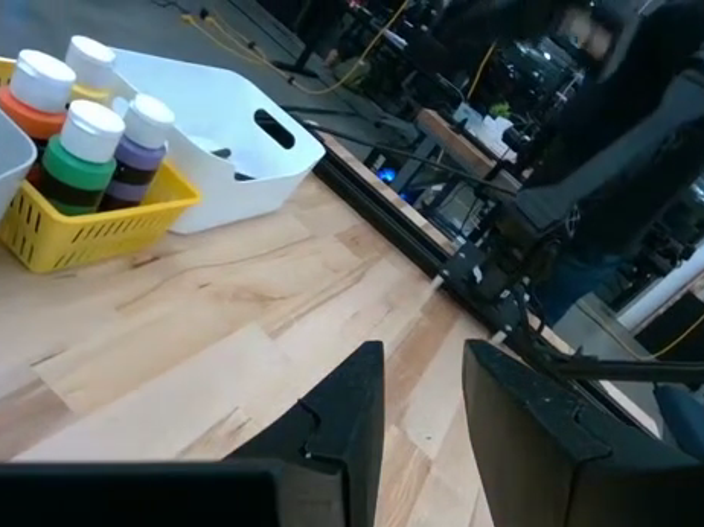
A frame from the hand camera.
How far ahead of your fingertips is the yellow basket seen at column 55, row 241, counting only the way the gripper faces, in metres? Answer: 0.162 m
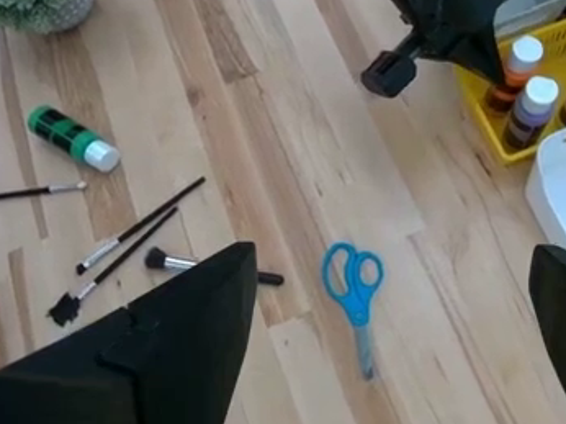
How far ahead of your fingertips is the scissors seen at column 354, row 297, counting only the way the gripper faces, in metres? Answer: 0.323 m
